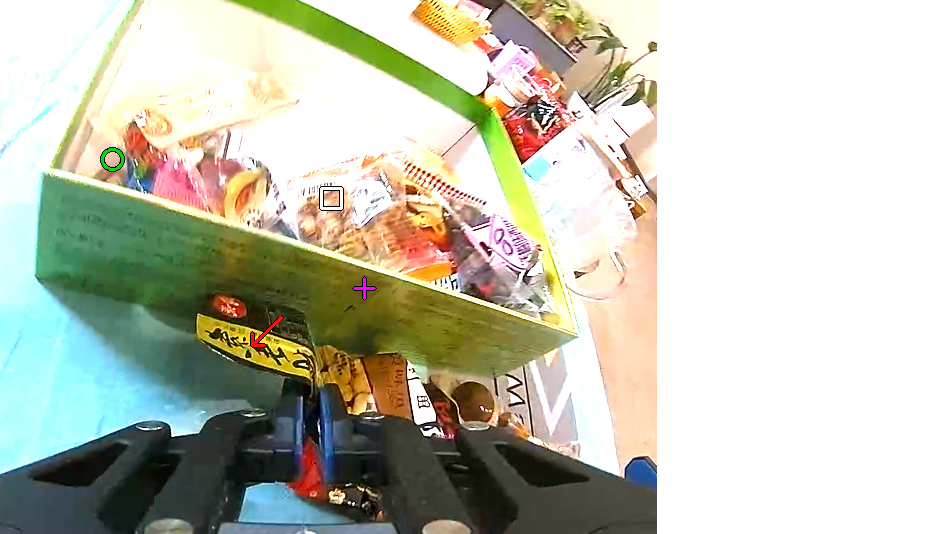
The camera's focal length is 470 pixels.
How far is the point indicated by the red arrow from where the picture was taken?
roughly 14.7 cm
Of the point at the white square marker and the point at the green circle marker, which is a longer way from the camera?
the point at the white square marker
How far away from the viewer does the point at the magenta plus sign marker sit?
roughly 17.9 cm
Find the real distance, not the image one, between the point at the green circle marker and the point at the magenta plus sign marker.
roughly 11.9 cm
